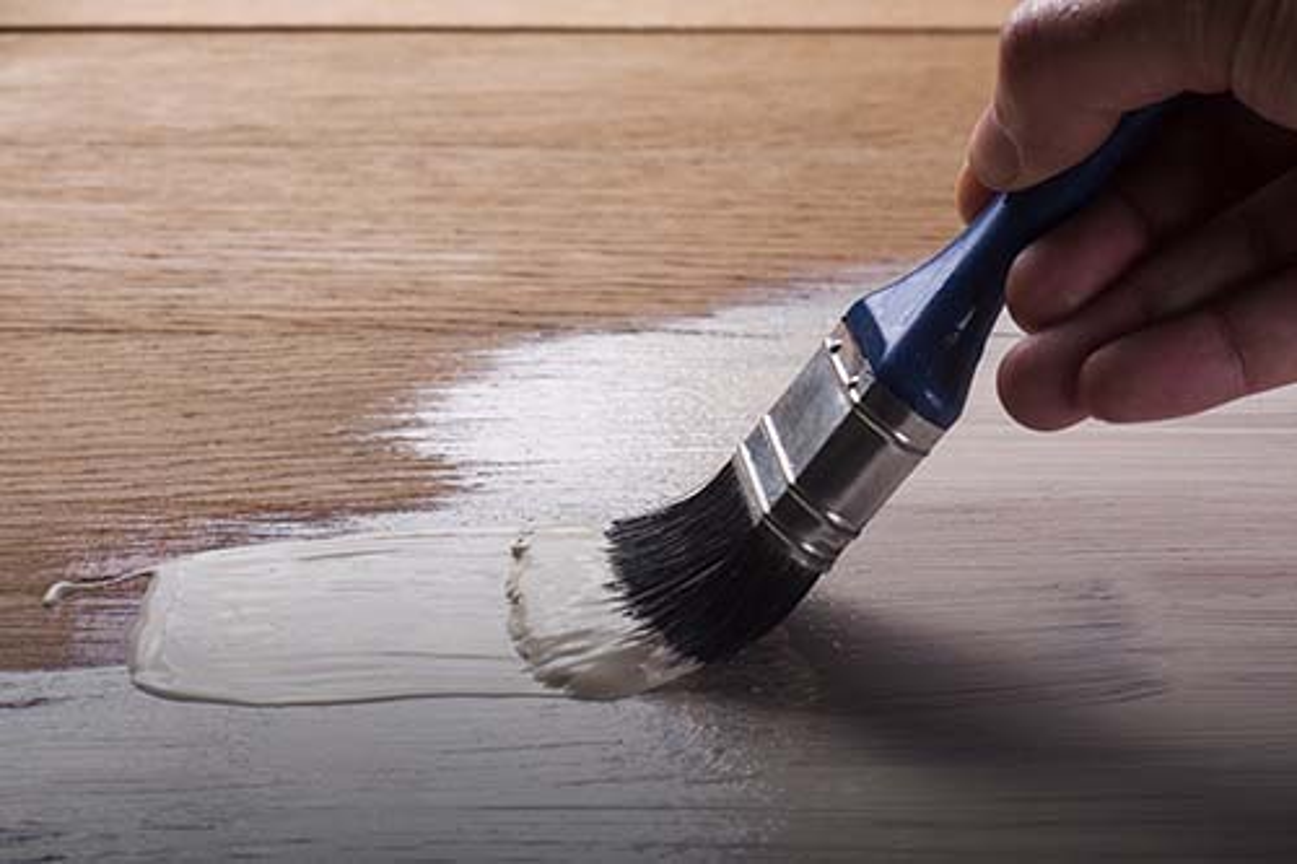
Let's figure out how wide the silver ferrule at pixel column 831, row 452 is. Measured across, the silver ferrule at pixel column 831, row 452 comes to 3.0 centimetres.
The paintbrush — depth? Looking through the camera, the paintbrush is about 59.9 centimetres away.
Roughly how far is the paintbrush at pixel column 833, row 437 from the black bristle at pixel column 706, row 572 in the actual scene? The 3D distance between the paintbrush at pixel column 833, row 437 and the black bristle at pixel column 706, row 572 comes to 4.0 centimetres.
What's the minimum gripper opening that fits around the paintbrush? The width across the paintbrush works out to 3.0 centimetres.
